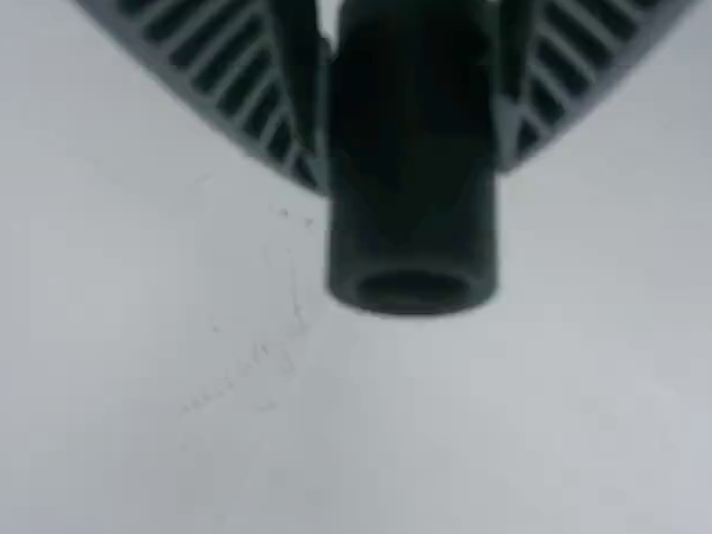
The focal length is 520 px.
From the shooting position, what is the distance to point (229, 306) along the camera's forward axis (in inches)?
7.69

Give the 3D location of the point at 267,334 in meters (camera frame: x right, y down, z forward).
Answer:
(-0.033, 0.025, 0.196)

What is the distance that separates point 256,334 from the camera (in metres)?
0.195

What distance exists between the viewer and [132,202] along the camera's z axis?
7.65 inches

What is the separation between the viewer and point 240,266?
0.652 ft

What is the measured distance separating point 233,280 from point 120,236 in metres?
0.042

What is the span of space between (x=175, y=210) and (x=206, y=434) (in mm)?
83

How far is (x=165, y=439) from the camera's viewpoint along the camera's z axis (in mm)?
183

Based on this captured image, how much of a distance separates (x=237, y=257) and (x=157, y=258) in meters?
0.028

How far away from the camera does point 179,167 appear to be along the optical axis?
201mm

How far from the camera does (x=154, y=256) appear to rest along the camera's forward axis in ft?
0.631

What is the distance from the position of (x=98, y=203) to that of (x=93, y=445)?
85 millimetres

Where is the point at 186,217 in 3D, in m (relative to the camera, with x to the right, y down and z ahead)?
(-0.064, -0.019, 0.198)

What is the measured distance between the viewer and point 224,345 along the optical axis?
7.57 inches
